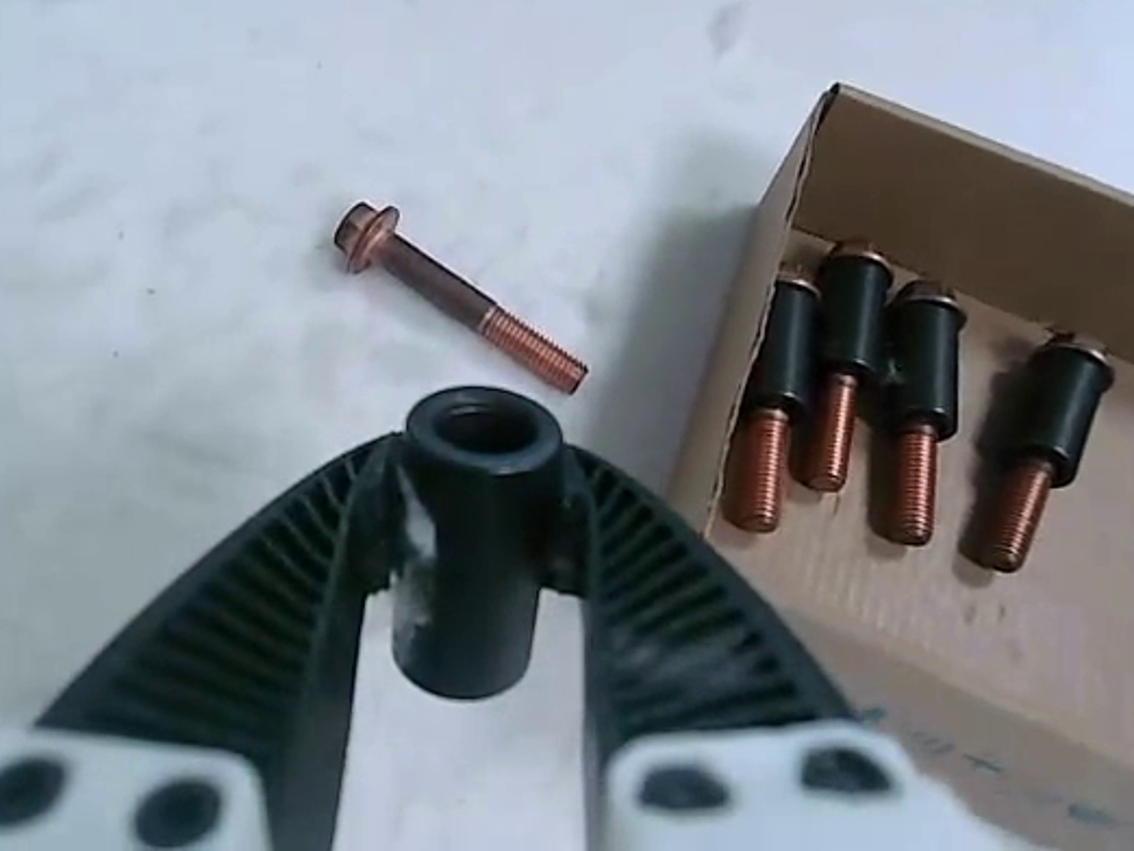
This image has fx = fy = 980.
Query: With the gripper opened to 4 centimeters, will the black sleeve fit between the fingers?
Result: Yes
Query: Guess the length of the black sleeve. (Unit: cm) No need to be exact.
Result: 4 centimeters
